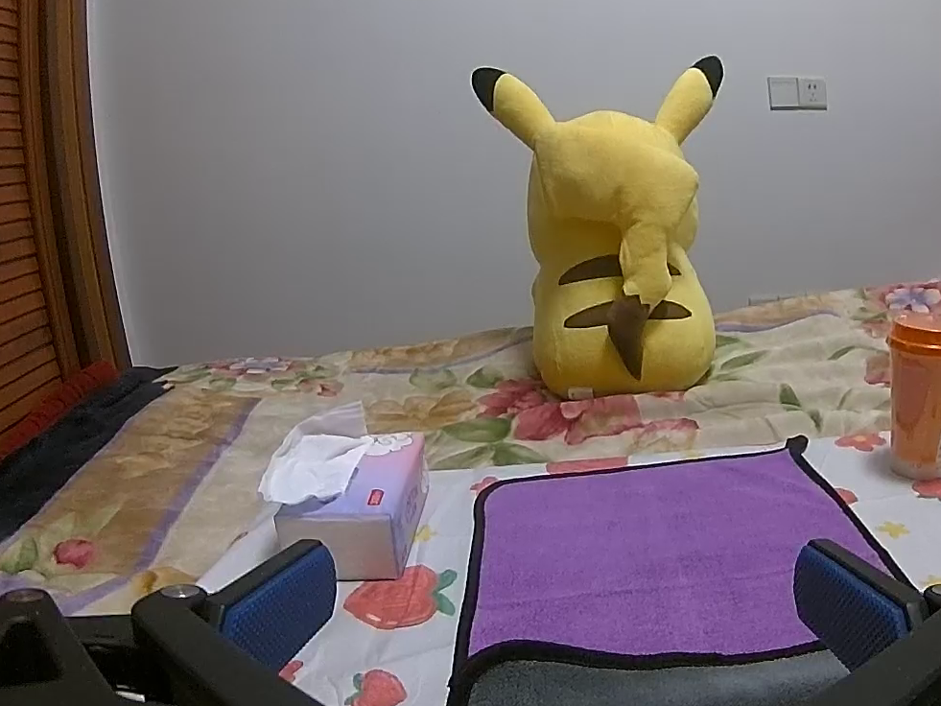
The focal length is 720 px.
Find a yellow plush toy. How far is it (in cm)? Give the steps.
Location: (623, 317)
Edge pixels: (599, 111), (613, 393)
Size in the image = √((613 - 599)² + (393 - 111)²) = 282 px
Actual size ≈ 35.3 cm
Distance = focal length · actual size / size in the image = 720 · 35.3 / 282 = 90.1 cm
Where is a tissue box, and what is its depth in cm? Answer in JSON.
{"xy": [368, 524], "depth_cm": 47.9}
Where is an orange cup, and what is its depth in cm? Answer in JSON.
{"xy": [933, 351], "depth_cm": 53.1}
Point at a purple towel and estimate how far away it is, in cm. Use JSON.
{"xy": [671, 558], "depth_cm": 49.4}
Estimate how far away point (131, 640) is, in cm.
8.3
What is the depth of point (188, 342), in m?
1.85
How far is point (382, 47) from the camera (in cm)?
165.7
